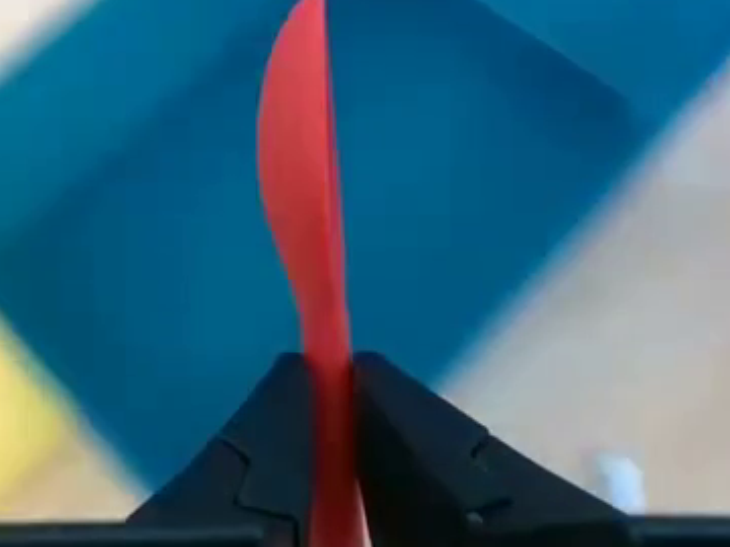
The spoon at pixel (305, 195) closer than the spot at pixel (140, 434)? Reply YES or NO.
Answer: YES
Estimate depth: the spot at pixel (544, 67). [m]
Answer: 0.31m
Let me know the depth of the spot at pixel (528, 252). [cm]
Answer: 28cm
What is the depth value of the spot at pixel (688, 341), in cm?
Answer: 27cm
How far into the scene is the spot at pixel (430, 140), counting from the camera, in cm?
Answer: 30cm
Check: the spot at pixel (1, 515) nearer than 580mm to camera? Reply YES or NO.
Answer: YES
